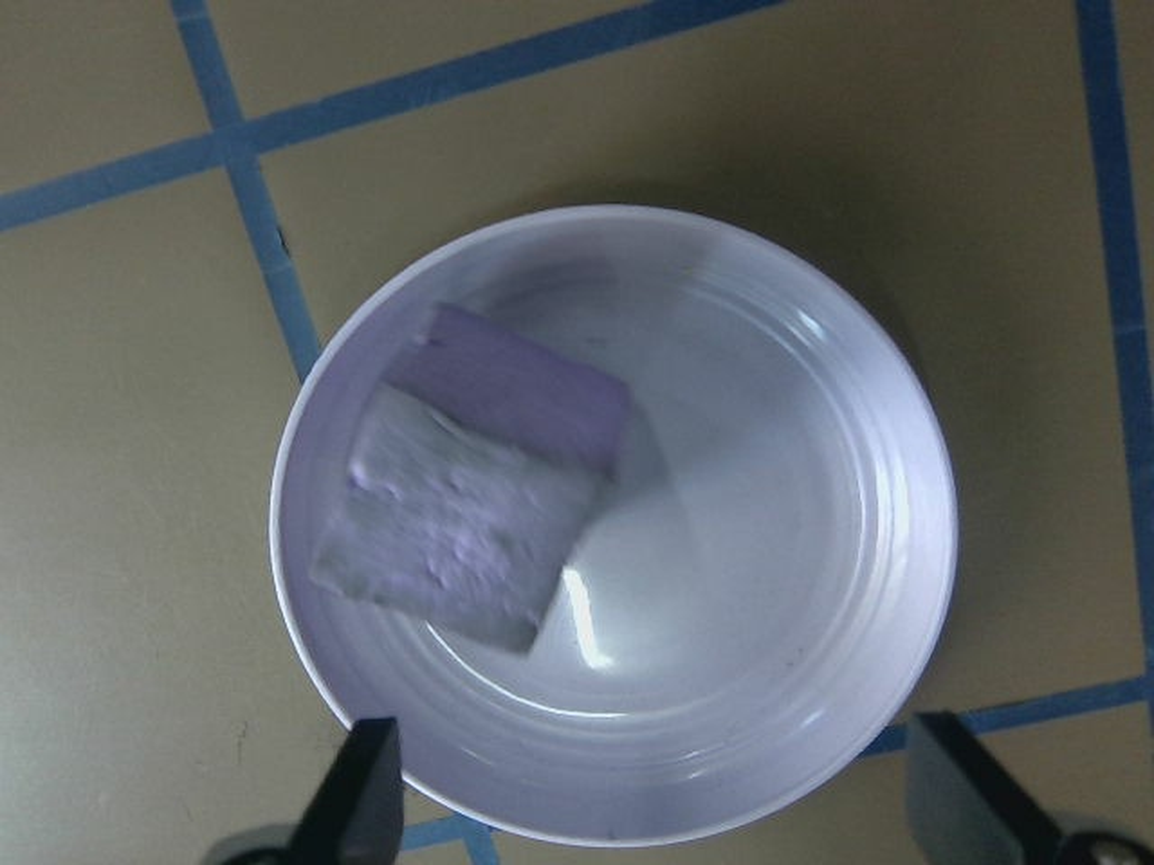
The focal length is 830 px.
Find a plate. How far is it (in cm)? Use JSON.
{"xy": [743, 622], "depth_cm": 27.1}
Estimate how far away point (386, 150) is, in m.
0.240
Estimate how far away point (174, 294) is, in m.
0.254
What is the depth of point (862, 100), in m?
0.232
